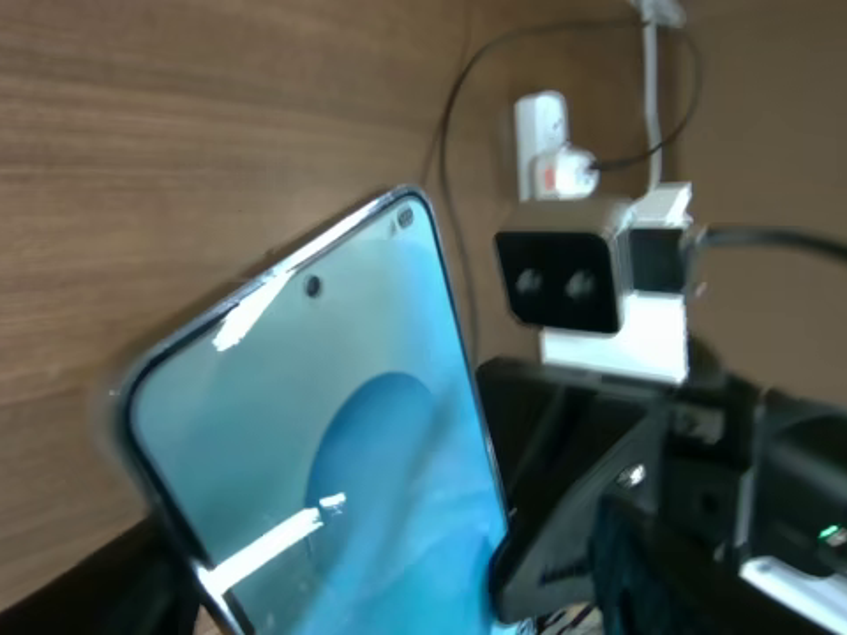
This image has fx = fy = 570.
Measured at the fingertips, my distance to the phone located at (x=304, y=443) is 2.1 cm.
